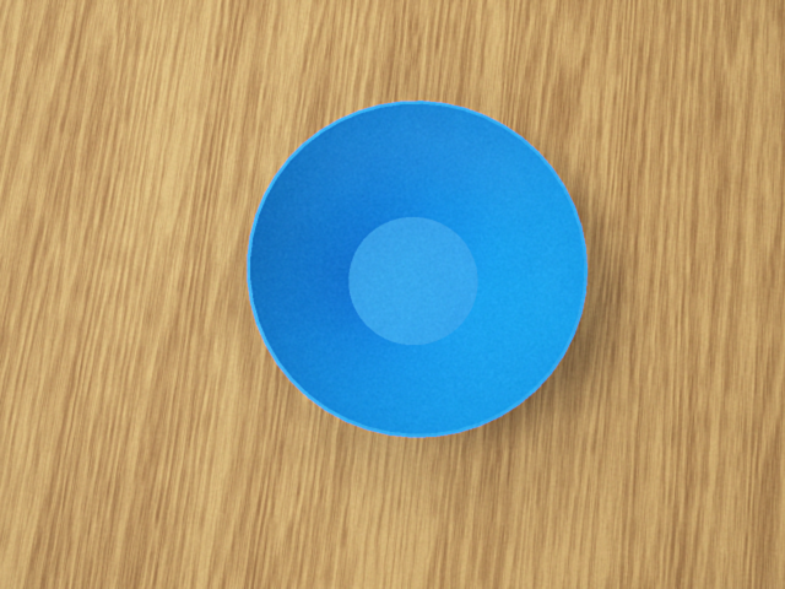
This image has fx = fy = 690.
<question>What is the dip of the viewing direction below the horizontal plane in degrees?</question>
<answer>83 deg</answer>
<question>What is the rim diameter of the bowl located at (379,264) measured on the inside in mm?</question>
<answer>129 mm</answer>
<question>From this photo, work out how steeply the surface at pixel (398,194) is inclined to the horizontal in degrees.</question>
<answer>48 deg</answer>
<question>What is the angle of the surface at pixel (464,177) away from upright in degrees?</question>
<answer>40 deg</answer>
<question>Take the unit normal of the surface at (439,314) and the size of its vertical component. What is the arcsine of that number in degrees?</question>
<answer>90 deg</answer>
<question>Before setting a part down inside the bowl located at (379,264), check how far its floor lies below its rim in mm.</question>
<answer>44 mm</answer>
